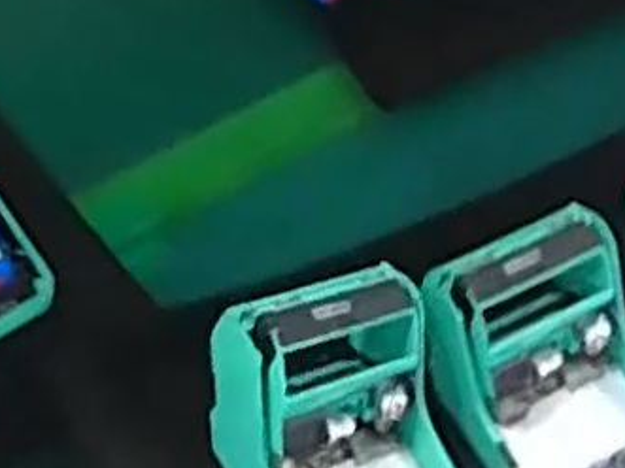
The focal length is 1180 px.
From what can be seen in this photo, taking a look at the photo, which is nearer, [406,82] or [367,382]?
[367,382]

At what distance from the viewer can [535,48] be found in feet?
1.954

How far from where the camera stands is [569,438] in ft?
1.548

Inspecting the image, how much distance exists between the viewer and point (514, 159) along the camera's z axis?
572 millimetres

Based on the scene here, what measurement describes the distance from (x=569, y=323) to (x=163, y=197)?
0.187 m

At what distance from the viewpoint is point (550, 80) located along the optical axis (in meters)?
0.593

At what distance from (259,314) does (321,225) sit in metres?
0.123

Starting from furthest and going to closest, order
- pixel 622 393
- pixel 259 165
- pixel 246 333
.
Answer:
pixel 259 165, pixel 622 393, pixel 246 333

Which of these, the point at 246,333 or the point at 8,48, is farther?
the point at 8,48

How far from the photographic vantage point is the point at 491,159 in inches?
22.41

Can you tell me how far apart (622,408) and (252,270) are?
16.5cm

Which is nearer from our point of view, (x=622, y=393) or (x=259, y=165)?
(x=622, y=393)

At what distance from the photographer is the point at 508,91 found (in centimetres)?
58.8

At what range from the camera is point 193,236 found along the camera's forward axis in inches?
20.41

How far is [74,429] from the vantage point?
1.419 ft

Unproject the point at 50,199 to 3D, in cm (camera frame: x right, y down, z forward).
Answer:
(-11.2, -1.5, 50.2)

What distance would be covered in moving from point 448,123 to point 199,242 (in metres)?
0.141

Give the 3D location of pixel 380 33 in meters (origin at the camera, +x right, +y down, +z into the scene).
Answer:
(0.033, -0.098, 0.583)

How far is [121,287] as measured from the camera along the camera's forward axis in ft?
1.572

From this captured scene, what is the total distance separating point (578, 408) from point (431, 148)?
0.150m

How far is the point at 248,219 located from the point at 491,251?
0.123 meters

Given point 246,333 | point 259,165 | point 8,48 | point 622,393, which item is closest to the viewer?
point 246,333

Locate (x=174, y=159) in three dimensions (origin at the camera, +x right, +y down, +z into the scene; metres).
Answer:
(-0.063, -0.034, 0.538)
